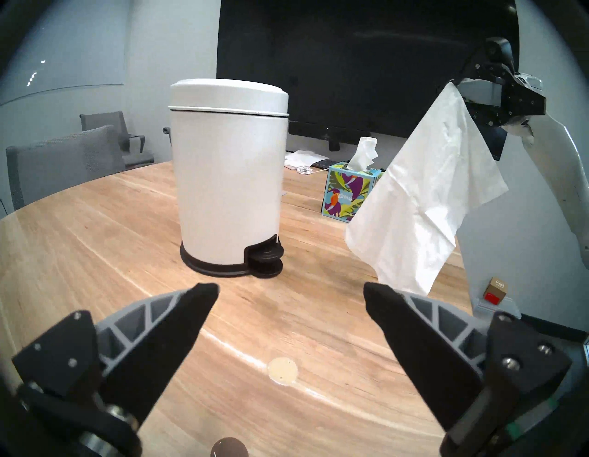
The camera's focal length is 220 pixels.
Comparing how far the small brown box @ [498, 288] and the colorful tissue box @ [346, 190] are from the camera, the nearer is the colorful tissue box.
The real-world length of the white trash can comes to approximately 10.4 in.
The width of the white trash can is 6.0 in.
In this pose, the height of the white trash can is 10.2 in.
